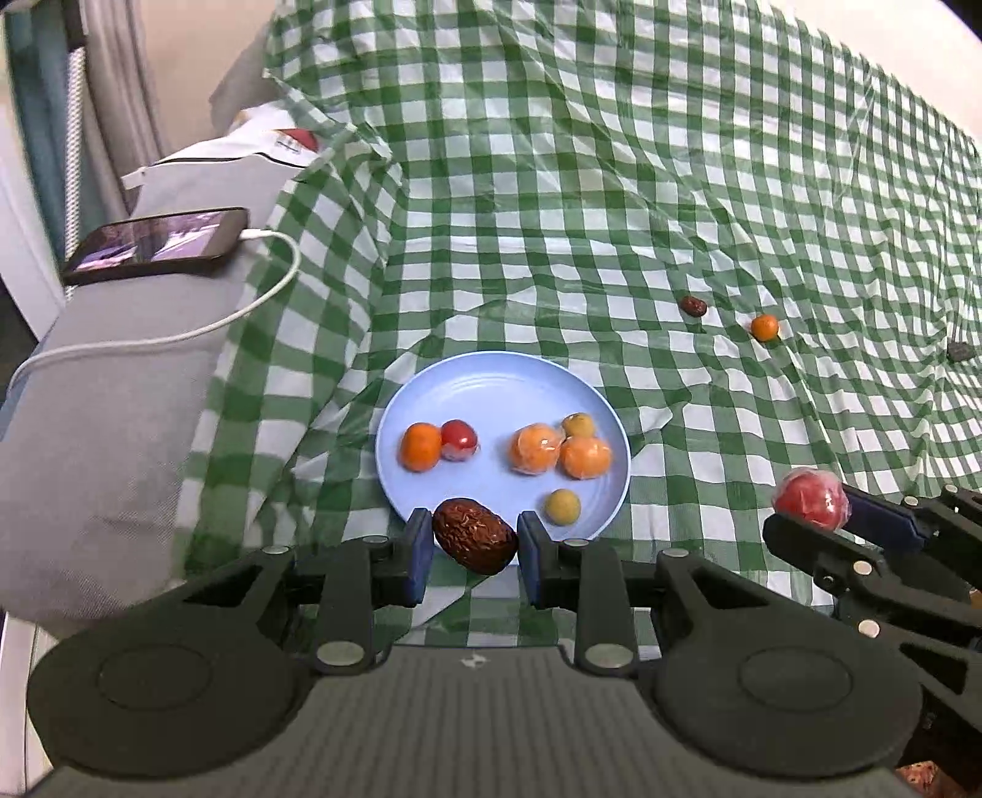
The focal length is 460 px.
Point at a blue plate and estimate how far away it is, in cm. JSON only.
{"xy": [499, 391], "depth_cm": 40.4}
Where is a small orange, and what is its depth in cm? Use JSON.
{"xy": [421, 441], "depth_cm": 33.7}
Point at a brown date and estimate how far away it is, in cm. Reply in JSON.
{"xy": [468, 530], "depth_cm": 13.8}
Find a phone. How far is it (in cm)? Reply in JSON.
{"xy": [196, 242], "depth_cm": 27.1}
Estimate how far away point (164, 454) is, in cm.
20.4
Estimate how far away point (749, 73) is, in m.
0.49
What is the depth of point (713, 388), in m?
0.43
